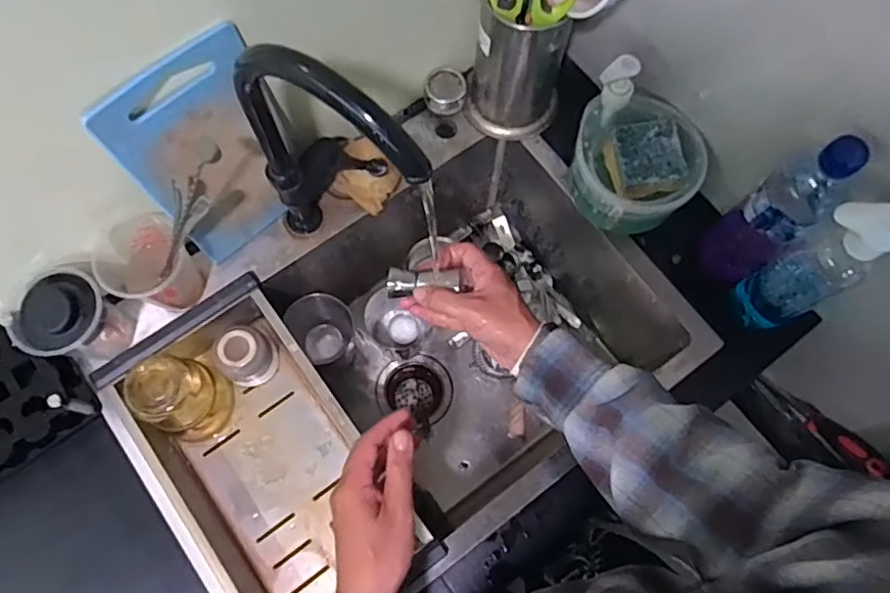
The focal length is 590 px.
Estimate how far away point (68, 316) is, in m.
0.57
